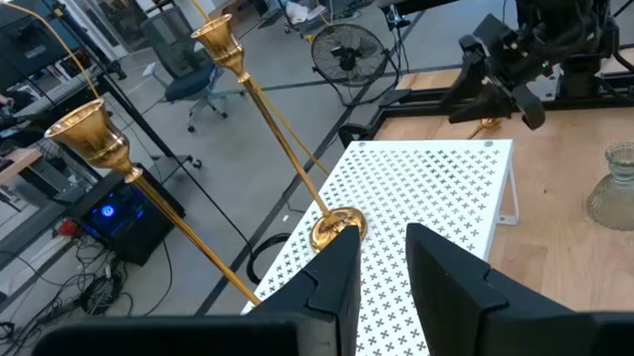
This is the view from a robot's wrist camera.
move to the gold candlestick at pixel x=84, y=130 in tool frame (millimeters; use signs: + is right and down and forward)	(-146, -15, 81)
